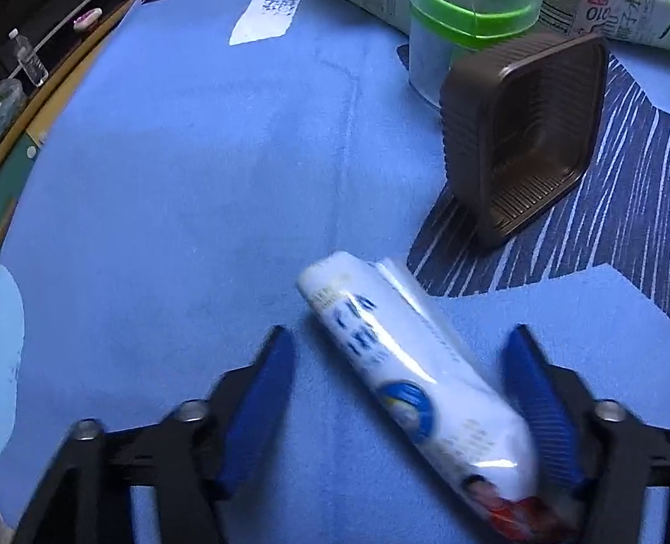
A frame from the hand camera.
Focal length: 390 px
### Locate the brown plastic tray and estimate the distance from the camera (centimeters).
(525, 139), 14cm

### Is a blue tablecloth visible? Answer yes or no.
yes

